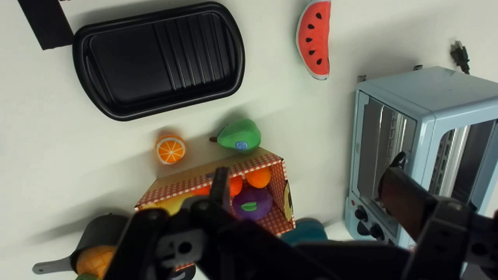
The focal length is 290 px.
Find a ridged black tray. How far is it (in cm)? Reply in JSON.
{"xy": [128, 70], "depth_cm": 46.5}
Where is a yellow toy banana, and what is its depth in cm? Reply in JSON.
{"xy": [173, 204], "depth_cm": 49.0}
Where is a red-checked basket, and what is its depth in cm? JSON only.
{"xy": [194, 176], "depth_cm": 52.9}
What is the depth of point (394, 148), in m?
0.50
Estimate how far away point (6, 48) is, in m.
0.41
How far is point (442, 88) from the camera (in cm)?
48.7
